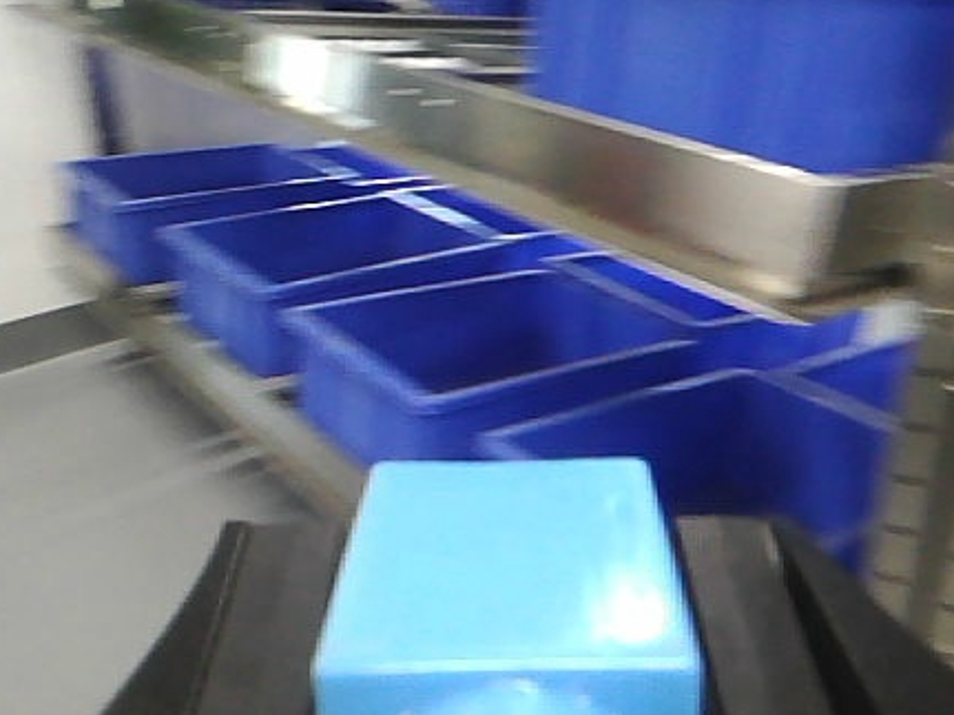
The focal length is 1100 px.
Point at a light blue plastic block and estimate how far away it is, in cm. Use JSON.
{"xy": [514, 572], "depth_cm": 9.8}
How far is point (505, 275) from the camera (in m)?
1.66
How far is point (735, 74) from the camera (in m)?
0.81
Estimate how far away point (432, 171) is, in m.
1.03
